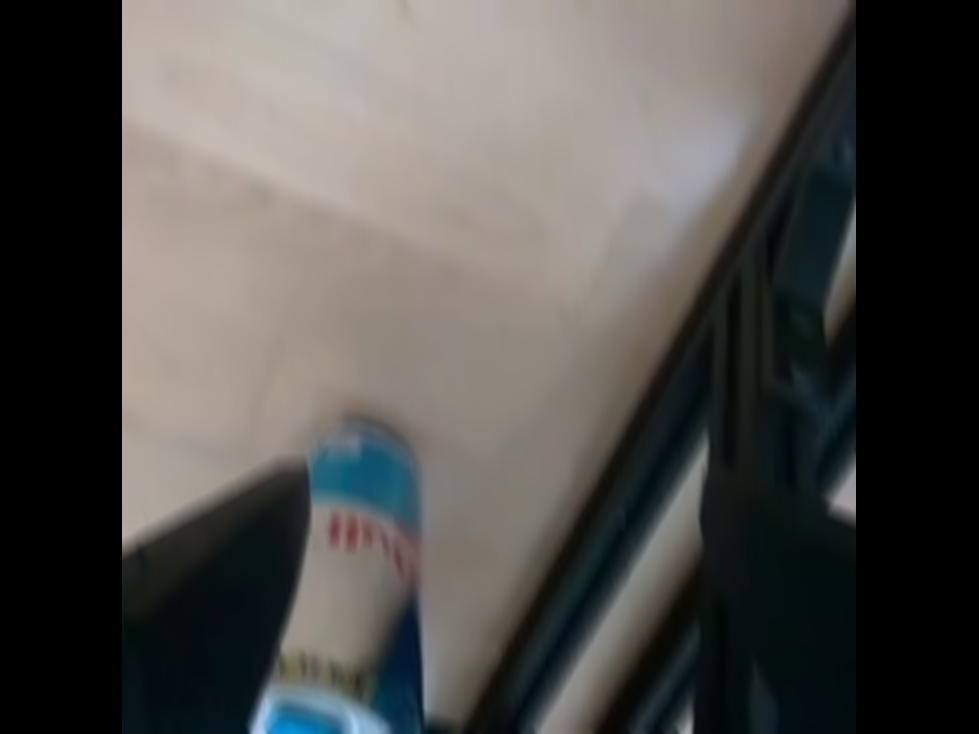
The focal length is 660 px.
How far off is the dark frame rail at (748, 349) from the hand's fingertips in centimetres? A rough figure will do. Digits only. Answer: 11
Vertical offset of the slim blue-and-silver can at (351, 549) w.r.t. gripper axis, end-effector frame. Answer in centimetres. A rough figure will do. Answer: 4 down
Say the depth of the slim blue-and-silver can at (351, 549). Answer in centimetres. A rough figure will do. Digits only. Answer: 17
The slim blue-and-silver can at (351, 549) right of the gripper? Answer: No.
